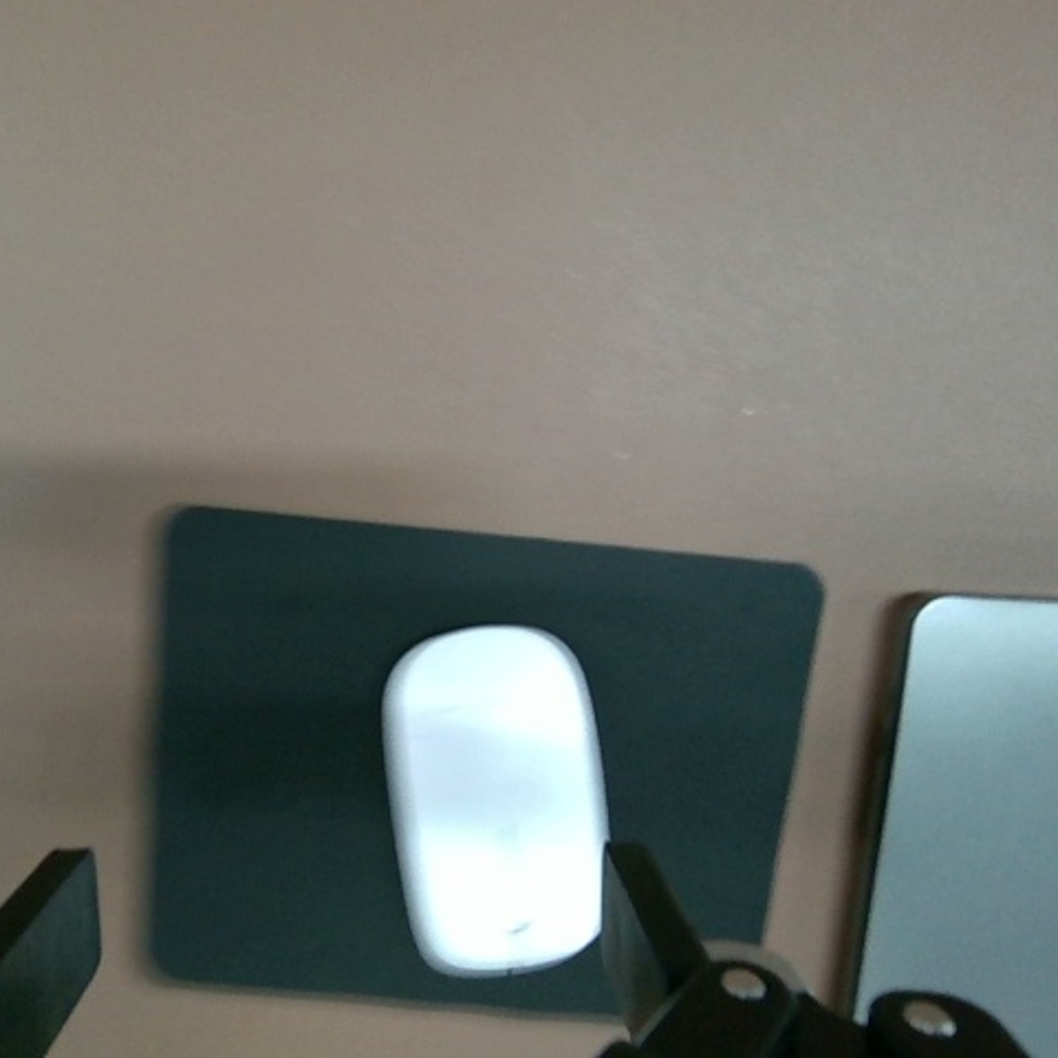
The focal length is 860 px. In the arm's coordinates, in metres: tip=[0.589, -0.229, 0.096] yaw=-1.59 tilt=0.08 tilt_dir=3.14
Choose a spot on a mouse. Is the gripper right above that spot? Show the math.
Mouse: at (494, 799)
Spot straight below the gripper: (374, 681)
Gap right in the picture ≈ 0.037 m
Gap up in the picture ≈ -0.035 m
Picture right, in the arm's axes = (cos(yaw), sin(yaw)) = (cos(-1.59), sin(-1.59)) = (-0.019, -1.000)
Picture up, in the arm's axes = (-sin(yaw), cos(yaw)) = (1.000, -0.019)
Move = gap right × picture right + gap up × picture up = 0.037 × (-0.019, -1.000) + (-0.035) × (1.000, -0.019) = (-0.036, -0.036) m
Goal = tip + move = (0.589, -0.229) + (-0.036, -0.036) = (0.553, -0.265) m
Distance to move = √((-0.036)² + (-0.036)²) = 0.051 m
Lined up (within 0.02 m)? 0.051 ≥ 0.02, so no
